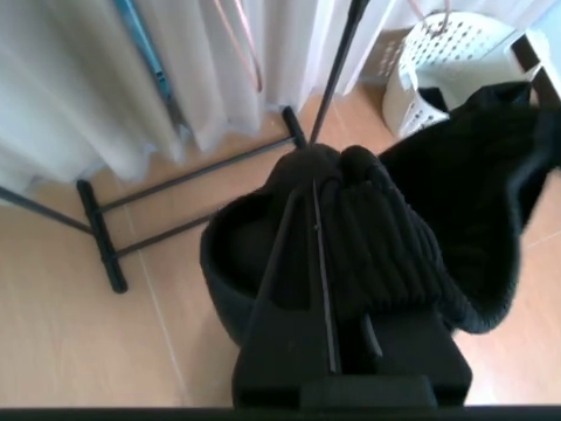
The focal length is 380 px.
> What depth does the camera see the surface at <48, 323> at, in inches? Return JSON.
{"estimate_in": 49.1}
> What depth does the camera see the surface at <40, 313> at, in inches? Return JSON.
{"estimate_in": 49.3}
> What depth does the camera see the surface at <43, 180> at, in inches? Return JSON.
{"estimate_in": 52.4}
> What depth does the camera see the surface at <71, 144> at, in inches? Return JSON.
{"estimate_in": 44.6}
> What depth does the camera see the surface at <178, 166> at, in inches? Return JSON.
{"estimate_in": 54.4}
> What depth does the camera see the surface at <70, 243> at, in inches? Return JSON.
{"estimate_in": 51.5}
